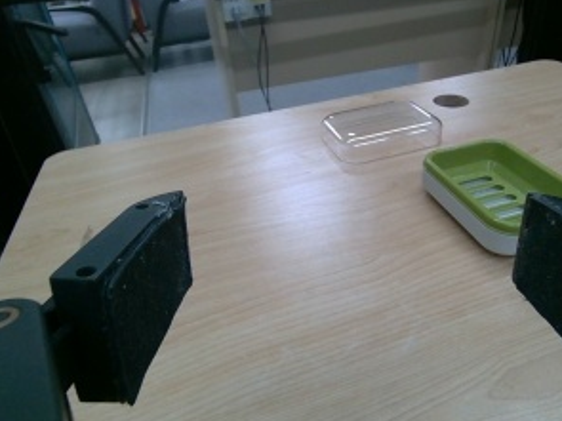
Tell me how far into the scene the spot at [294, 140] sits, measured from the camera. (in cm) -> 51.8cm
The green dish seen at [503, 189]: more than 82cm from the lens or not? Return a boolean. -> false
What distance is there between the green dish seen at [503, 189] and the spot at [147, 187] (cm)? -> 36.6cm
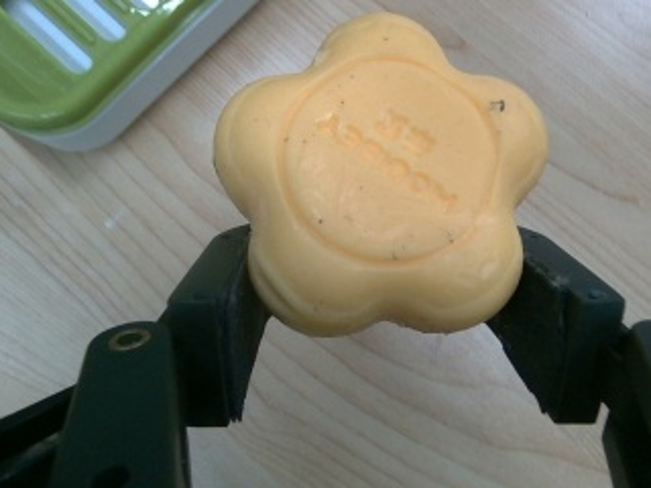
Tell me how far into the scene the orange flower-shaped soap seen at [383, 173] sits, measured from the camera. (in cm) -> 6.2cm
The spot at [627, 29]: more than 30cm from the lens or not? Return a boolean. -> false
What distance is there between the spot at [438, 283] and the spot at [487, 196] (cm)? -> 1.4cm
